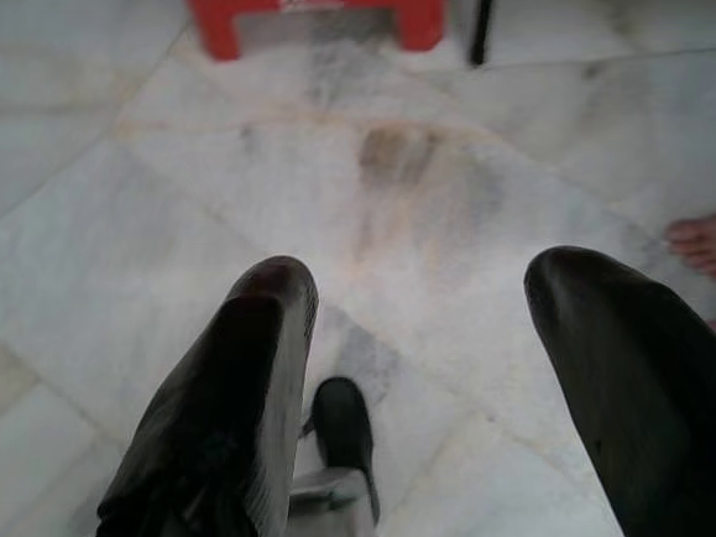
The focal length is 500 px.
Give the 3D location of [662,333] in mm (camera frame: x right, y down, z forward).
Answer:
(40, 8, 67)

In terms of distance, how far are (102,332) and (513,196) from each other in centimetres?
58.1

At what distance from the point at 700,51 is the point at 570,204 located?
0.390 metres

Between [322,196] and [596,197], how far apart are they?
0.367 metres

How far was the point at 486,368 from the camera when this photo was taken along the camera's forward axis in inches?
25.65

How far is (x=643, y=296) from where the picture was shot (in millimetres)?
74

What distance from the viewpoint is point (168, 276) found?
670mm

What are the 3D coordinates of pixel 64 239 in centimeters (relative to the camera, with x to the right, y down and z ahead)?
(-40.5, -4.0, 67.7)

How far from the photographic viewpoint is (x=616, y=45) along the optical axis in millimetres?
751

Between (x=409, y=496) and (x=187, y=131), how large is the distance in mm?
571

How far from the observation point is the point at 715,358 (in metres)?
0.063

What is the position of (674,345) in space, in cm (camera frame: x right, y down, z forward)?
(4.0, 1.0, 6.5)

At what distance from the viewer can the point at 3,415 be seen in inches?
25.96

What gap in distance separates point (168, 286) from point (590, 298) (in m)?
0.658

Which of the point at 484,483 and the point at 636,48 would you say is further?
the point at 636,48

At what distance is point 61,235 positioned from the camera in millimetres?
678

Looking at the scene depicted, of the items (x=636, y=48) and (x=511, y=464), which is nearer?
(x=511, y=464)

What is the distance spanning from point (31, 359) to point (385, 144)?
0.560 meters

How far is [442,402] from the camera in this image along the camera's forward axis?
0.651 m

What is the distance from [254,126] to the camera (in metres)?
0.685
